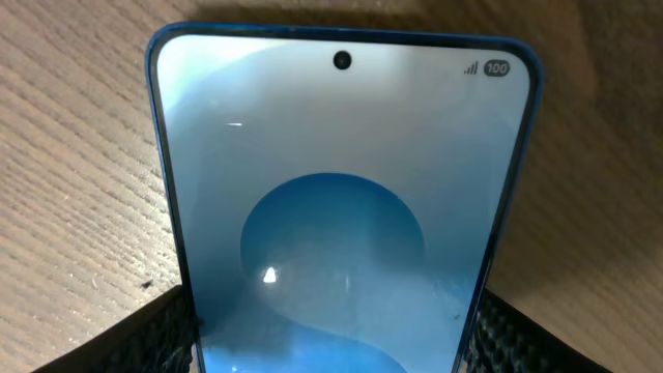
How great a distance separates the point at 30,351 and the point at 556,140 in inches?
6.63

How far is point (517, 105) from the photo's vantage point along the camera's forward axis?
2.76 inches

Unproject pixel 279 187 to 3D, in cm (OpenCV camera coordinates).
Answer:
(-1.3, 0.0, 7.9)

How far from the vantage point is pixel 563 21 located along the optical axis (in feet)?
0.221

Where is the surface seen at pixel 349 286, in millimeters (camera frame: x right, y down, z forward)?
(4, 26, 89)

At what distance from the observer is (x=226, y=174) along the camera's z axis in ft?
0.255

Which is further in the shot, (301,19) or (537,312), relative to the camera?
(537,312)

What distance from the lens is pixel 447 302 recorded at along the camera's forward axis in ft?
0.293

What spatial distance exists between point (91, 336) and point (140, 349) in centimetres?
5.7

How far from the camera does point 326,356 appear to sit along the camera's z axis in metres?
0.098

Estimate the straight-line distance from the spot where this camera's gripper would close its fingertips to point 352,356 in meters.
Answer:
0.017

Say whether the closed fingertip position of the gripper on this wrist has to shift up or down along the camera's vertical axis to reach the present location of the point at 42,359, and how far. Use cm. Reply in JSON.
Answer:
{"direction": "down", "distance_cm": 2.4}

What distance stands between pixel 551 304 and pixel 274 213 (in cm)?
8.3

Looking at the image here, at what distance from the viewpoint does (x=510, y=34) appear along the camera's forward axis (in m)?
0.069

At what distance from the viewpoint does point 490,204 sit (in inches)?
3.11

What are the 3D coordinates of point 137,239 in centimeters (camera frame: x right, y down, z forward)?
(-5.4, 1.5, 9.2)

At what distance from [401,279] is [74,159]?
8.8cm

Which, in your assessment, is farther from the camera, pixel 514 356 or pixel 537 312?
pixel 537 312

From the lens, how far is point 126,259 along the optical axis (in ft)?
0.309

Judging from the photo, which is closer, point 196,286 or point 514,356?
point 514,356

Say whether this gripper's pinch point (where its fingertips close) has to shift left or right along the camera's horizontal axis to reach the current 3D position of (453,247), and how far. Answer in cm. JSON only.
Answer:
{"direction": "right", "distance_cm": 3.1}

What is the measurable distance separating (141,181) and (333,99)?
53mm

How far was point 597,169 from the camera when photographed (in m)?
0.080

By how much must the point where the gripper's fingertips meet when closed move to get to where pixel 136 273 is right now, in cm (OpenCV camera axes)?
(-5.6, -0.9, 0.1)
